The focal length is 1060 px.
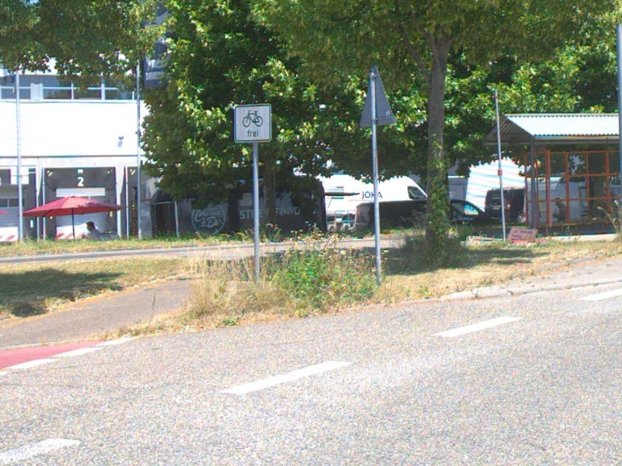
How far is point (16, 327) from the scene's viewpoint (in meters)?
13.5

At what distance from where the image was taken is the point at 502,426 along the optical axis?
6.67m

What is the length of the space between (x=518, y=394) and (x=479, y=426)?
0.95 metres

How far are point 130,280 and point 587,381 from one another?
1074 cm

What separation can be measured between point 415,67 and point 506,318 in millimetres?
8476

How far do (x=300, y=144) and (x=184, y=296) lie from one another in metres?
10.5

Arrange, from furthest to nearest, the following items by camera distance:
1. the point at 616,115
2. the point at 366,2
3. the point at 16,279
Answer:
the point at 616,115 > the point at 16,279 > the point at 366,2

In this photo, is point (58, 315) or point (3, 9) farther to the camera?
point (58, 315)

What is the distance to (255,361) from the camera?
9287mm

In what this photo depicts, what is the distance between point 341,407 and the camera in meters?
7.17

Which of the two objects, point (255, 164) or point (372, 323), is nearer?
point (372, 323)

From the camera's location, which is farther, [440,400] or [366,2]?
[366,2]

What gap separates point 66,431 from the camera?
274 inches

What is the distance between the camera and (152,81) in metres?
26.8

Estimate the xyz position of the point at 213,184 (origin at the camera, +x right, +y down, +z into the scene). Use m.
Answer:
(-2.68, -1.27, 29.50)

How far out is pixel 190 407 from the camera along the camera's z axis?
24.7 feet

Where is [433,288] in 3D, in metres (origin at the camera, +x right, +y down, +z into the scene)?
(1.53, 0.66, 13.21)

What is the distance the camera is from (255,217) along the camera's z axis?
30.8 m

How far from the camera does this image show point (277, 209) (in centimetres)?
2839

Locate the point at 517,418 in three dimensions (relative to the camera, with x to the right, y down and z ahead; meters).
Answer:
(1.33, 1.14, 6.80)

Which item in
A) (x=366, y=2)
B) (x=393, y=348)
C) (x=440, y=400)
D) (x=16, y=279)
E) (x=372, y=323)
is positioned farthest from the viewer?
(x=16, y=279)

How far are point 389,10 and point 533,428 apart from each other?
10529mm

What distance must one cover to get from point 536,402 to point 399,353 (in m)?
2.31
